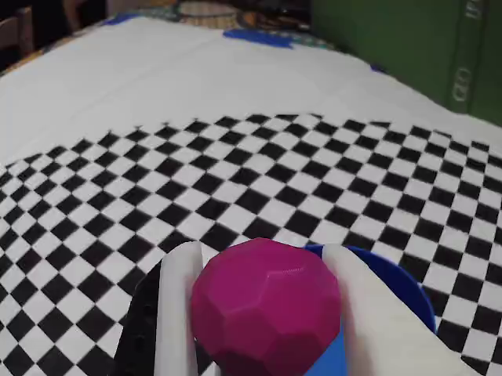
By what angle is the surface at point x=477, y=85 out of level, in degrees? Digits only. 90
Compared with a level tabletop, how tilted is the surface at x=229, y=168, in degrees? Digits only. 0
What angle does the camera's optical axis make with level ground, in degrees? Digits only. 40
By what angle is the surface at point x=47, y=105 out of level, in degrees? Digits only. 0
